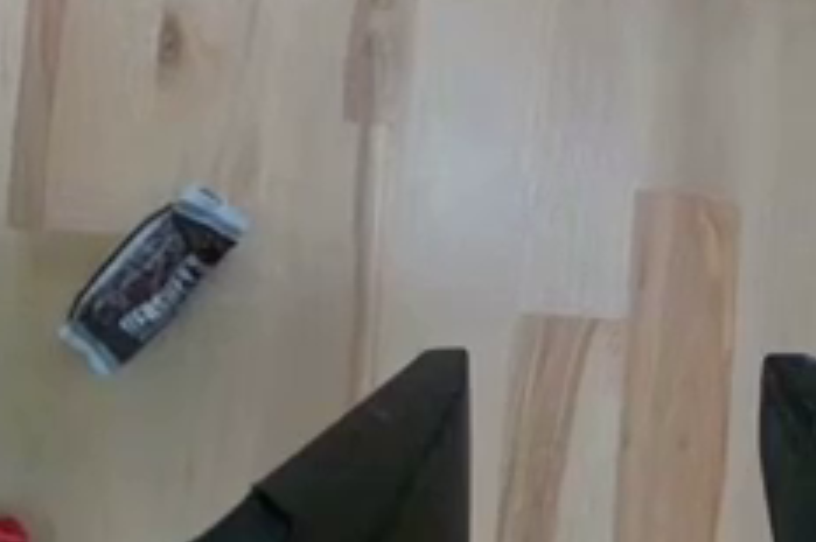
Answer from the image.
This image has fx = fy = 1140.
The small dark wrapped sweet measures 3 centimetres across.
End to end, the small dark wrapped sweet spans about 7 centimetres.
